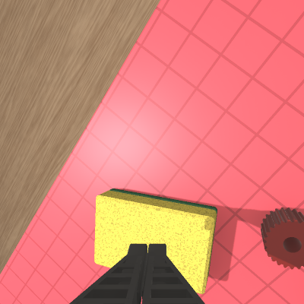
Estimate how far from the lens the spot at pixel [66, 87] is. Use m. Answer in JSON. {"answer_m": 0.928}
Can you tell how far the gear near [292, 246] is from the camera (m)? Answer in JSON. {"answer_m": 0.137}
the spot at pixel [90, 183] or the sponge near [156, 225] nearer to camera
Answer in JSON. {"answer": "sponge near [156, 225]"}
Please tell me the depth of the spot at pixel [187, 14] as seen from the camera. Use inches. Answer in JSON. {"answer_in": 6.4}
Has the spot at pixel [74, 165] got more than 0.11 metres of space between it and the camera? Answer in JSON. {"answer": true}
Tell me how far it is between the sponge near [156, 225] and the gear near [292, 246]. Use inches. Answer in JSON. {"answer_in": 3.4}
